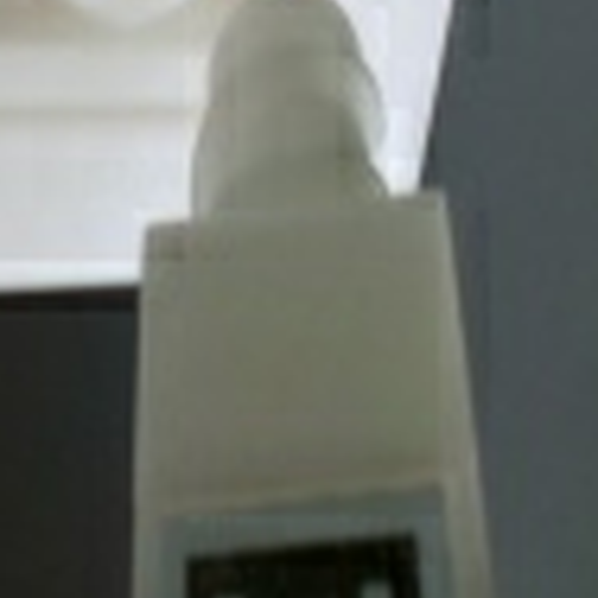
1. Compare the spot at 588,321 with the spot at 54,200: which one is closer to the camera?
the spot at 54,200
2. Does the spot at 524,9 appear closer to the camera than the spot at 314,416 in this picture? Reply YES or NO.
NO
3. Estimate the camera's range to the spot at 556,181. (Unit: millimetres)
223 mm
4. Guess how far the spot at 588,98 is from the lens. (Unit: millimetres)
215 mm
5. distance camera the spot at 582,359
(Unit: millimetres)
250 mm
